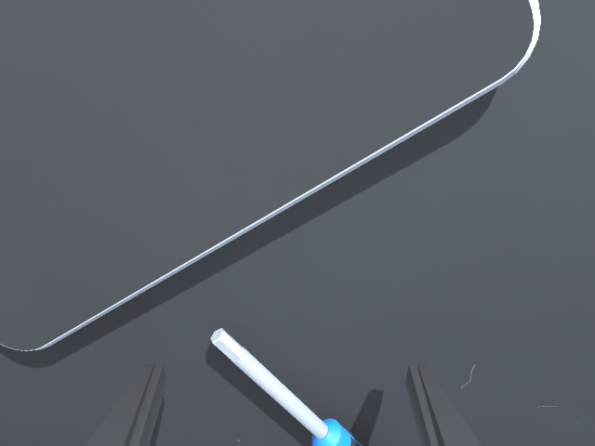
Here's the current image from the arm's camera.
How far is the screwdriver at (320, 429) from where the picture was taken in inches?
6.0 inches
What's the camera's distance to the spot at pixel (105, 277) in inches?
4.5 inches
Need depth of the phone at (205, 126) from the camera. I need it in inches.
3.7 inches
Which one is less deep in the scene, the spot at pixel (577, 196) or the spot at pixel (586, 315)?
the spot at pixel (577, 196)
